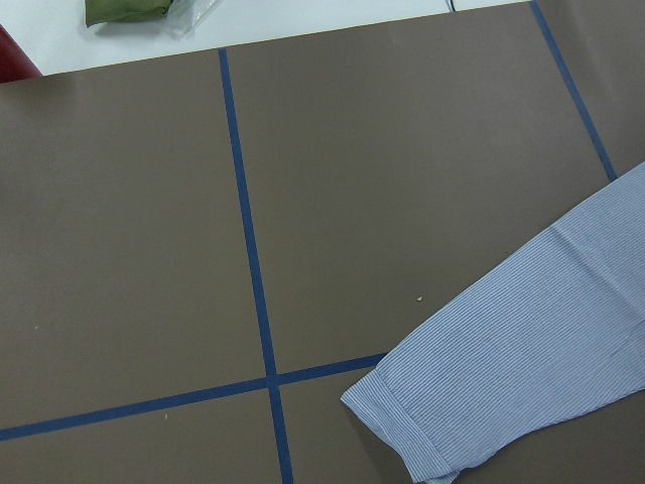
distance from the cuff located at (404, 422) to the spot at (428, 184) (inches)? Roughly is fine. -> 10 in.
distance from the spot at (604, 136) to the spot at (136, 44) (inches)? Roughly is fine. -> 25 in.
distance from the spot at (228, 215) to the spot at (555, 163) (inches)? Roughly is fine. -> 14 in.
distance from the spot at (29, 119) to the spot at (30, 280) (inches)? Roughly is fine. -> 8 in.
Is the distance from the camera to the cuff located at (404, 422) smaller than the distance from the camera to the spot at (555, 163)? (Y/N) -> Y.
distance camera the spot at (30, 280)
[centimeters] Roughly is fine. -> 47 cm.
